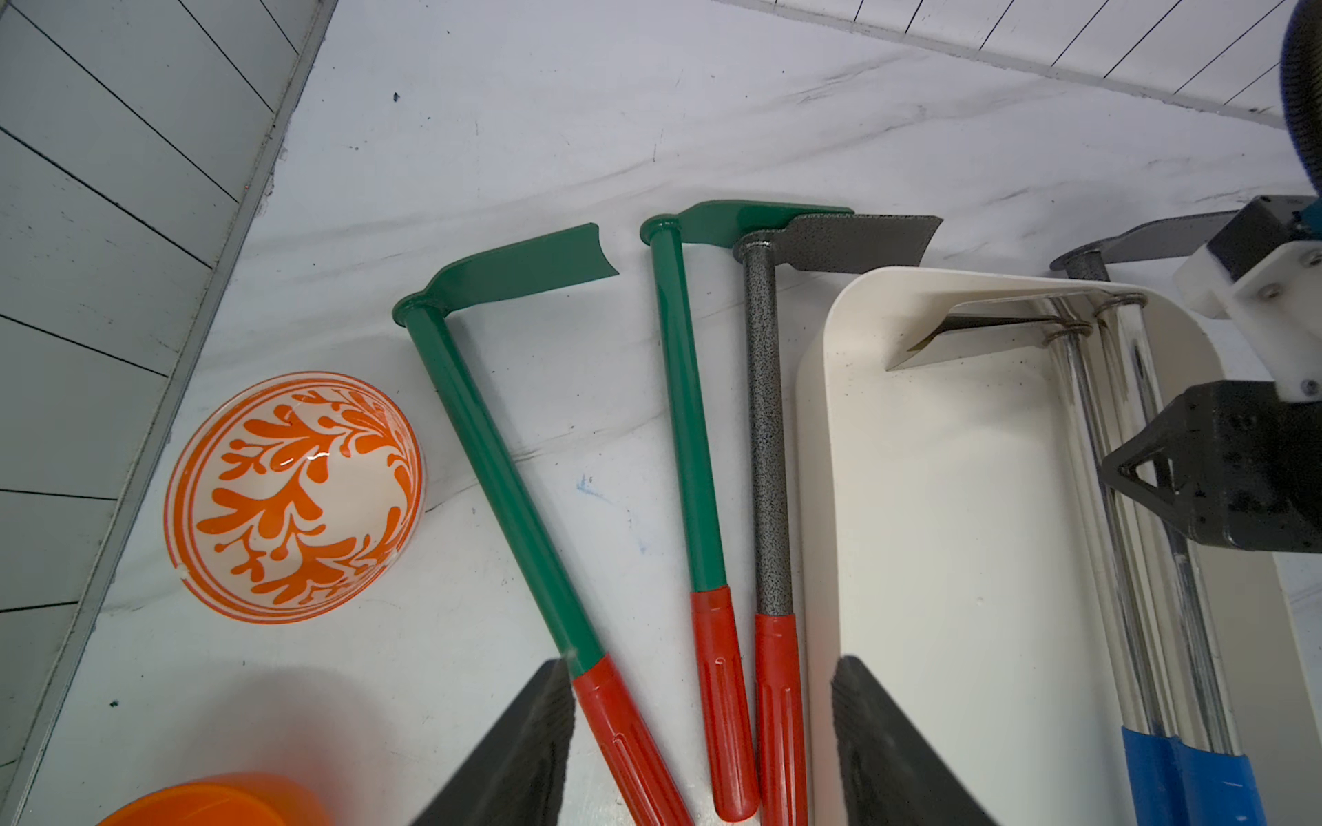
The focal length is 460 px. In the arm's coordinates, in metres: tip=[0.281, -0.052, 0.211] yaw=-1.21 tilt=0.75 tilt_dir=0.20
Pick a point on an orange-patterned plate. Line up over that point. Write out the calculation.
Orange-patterned plate: at (296, 483)
Spot straight below the gripper: (634, 593)
Error right in the image ≈ -0.190 m
Error up in the image ≈ 0.058 m
Image right, in the arm's axes = (cos(yaw), sin(yaw)) = (cos(-1.21), sin(-1.21)) = (0.353, -0.936)
Image up, in the arm's axes = (-sin(yaw), cos(yaw)) = (0.936, 0.353)
Move = error right * image right + error up * image up = -0.190 * (0.353, -0.936) + 0.058 * (0.936, 0.353) = (-0.013, 0.198) m
New position = tip + move = (0.281, -0.052) + (-0.013, 0.198) = (0.268, 0.146) m
Length of the move = sqrt((-0.013)^2 + 0.198^2) = 0.198 m
Lined up already (within 0.02 m)? 0.198 >= 0.02, so no
